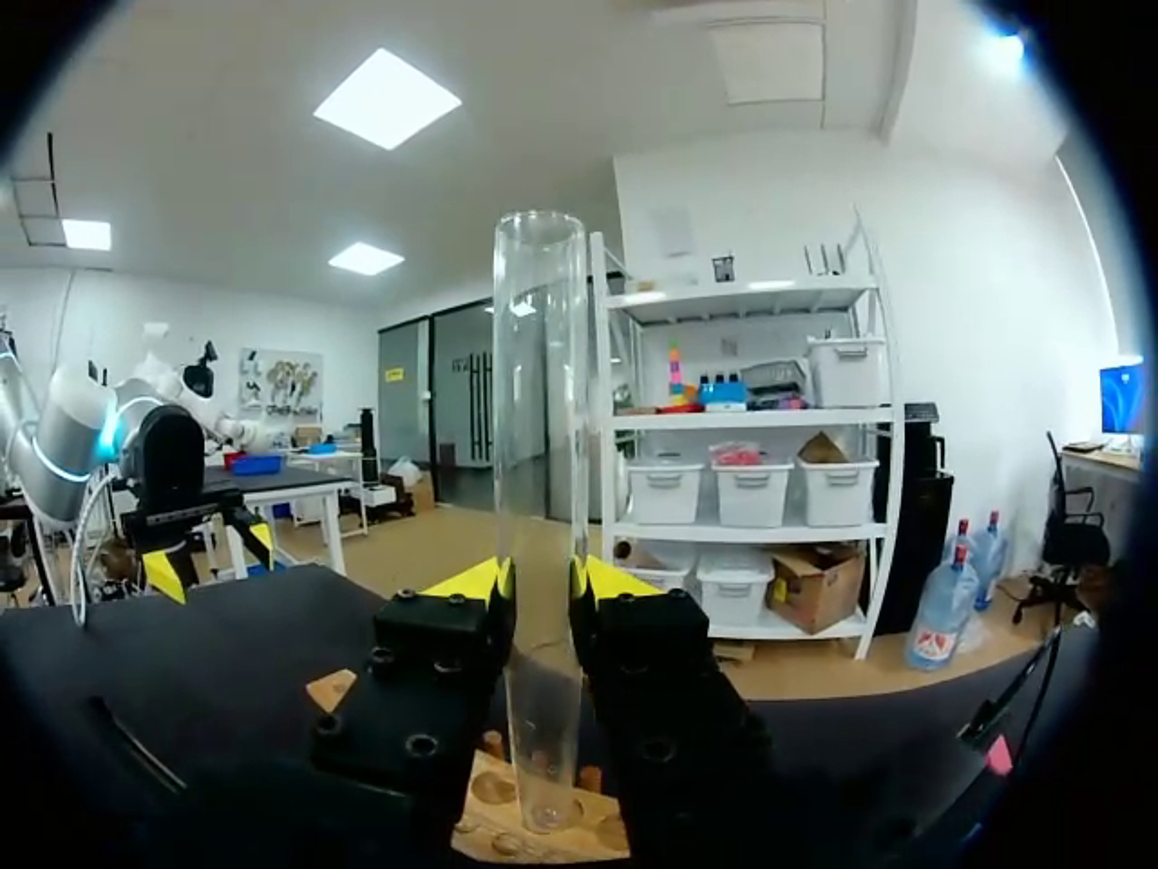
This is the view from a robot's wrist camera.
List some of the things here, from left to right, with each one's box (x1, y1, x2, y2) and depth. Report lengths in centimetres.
1. blue plastic bin: [230, 454, 282, 476]; 150.6 cm
2. cardboard box: [293, 425, 324, 447]; 402.8 cm
3. cardboard box: [411, 473, 436, 512]; 387.1 cm
4. white metal shelf: [604, 514, 887, 543]; 125.6 cm
5. white metal shelf: [606, 275, 878, 324]; 112.7 cm
6. white metal shelf: [613, 406, 894, 431]; 97.7 cm
7. white plastic storage bin: [619, 541, 697, 592]; 145.0 cm
8. white plastic storage bin: [628, 462, 704, 525]; 134.9 cm
9. white plastic storage bin: [697, 547, 774, 626]; 121.2 cm
10. white metal shelf: [709, 606, 867, 641]; 115.9 cm
11. white plastic storage bin: [713, 463, 793, 527]; 118.4 cm
12. cardboard box: [767, 545, 865, 634]; 104.1 cm
13. white plastic storage bin: [796, 458, 879, 527]; 103.2 cm
14. white plastic storage bin: [809, 337, 888, 407]; 100.9 cm

